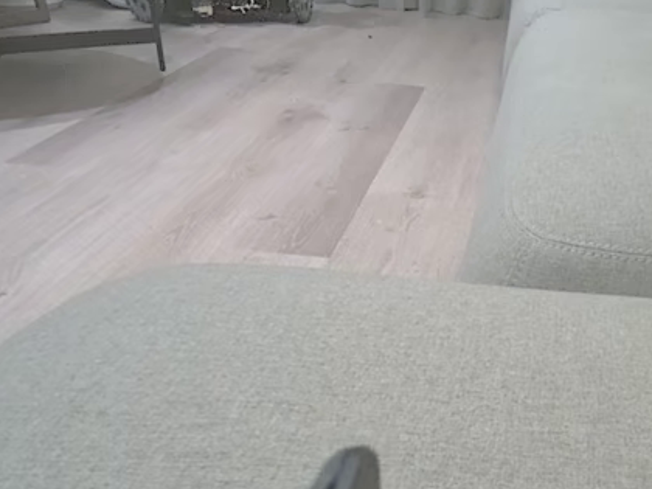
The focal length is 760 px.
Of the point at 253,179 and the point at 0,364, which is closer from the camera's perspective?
the point at 0,364

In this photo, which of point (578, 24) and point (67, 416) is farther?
point (578, 24)

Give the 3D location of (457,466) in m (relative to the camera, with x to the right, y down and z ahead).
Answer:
(0.045, 0.079, 0.266)

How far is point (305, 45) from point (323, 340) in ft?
8.636

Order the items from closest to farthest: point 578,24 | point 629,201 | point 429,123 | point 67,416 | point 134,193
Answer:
point 67,416
point 629,201
point 578,24
point 134,193
point 429,123

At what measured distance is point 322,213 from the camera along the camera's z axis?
1499mm

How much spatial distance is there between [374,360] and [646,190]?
35.6 centimetres

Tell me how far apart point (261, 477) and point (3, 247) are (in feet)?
3.976

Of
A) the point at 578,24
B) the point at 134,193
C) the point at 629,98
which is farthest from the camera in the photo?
the point at 134,193

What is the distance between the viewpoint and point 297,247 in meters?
1.356

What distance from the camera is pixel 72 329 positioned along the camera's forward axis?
408 millimetres

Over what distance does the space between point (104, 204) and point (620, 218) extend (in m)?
1.152

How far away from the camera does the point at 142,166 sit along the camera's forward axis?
1.733 meters

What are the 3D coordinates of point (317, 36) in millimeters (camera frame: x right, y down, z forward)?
(-9, -746, 3061)

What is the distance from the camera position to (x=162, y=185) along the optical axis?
1635 millimetres

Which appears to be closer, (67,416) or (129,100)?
(67,416)

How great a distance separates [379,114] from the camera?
6.936 ft

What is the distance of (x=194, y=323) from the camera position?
0.396 m

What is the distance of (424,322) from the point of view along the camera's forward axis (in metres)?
0.380

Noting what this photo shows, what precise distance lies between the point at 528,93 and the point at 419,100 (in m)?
1.322

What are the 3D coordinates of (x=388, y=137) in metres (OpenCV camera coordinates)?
(0.157, -0.256, 1.937)

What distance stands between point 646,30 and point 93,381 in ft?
3.618

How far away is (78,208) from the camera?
5.026ft
